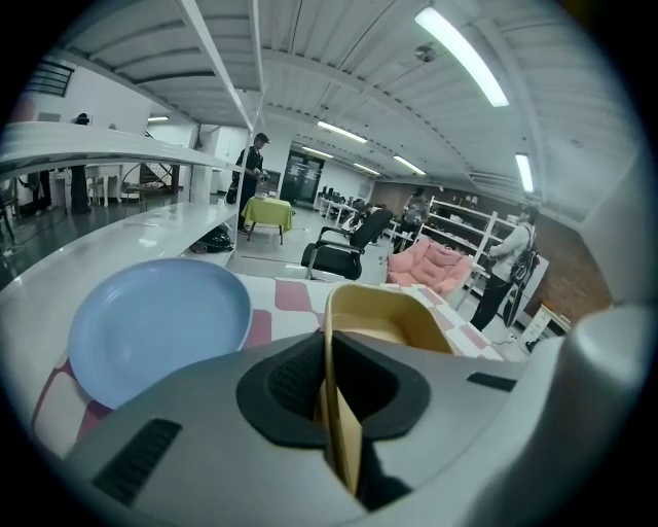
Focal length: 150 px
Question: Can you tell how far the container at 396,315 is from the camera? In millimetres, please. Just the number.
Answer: 155

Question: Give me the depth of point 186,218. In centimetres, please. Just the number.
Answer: 84.2

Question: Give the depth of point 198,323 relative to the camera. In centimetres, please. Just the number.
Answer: 16.5

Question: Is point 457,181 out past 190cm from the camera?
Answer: Yes

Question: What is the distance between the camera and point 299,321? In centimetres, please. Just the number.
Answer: 23.3

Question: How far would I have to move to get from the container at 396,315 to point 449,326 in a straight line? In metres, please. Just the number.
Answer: 0.293

